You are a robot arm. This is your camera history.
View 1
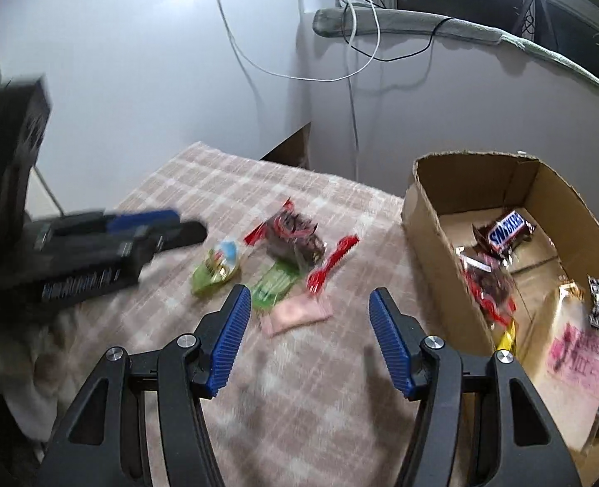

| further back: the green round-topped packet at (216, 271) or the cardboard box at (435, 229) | green round-topped packet |
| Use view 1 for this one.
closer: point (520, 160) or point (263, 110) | point (520, 160) |
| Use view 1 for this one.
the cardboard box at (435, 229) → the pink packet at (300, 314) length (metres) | 0.100 |
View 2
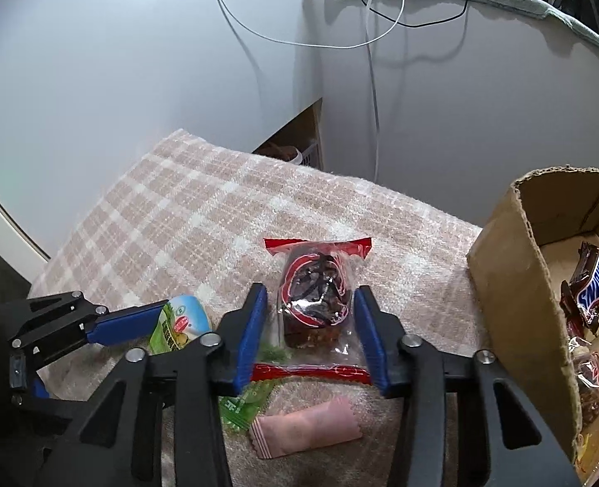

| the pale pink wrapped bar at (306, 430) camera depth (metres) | 0.092 |
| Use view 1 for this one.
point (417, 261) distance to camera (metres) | 0.187 |
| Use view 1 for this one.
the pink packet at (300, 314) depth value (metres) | 0.166 |
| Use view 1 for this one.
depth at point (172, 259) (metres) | 0.217 |
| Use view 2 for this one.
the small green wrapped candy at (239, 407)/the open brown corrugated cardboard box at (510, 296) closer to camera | open brown corrugated cardboard box |
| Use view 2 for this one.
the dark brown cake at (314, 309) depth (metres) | 0.094 |
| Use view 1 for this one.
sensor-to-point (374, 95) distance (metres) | 0.523 |
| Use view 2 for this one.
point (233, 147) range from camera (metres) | 0.406 |
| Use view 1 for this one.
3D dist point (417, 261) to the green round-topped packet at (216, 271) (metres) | 0.154 |
